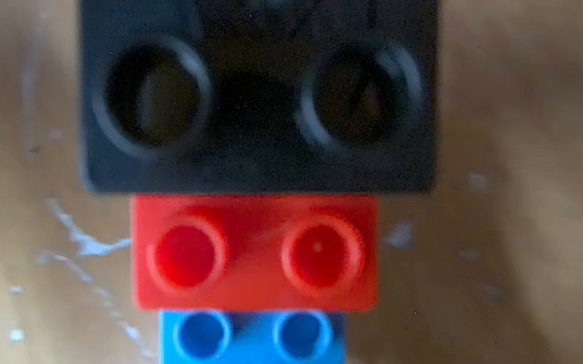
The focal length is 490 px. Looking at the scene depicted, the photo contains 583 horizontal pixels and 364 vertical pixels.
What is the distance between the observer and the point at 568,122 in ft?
0.365

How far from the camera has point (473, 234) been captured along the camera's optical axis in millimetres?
116

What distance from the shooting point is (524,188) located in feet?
0.372

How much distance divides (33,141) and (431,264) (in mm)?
134

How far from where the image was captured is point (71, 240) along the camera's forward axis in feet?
0.509

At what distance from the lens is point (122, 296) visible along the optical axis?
0.483 feet

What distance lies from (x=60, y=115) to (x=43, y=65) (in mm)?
19

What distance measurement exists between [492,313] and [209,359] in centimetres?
6.9

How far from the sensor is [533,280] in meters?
0.112

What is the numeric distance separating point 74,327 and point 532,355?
0.129 m

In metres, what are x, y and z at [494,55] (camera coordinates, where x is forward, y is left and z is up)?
(0.116, -0.045, 0.026)

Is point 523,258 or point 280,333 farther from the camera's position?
point 523,258

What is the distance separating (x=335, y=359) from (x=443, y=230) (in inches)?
2.03

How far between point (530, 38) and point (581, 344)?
0.061 metres

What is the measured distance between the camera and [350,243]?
2.60 inches

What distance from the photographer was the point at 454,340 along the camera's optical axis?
117 mm

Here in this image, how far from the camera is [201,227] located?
0.064 metres

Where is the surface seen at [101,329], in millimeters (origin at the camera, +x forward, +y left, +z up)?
(149, 60, -44)

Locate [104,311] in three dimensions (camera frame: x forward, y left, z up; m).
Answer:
(0.149, 0.059, -0.038)
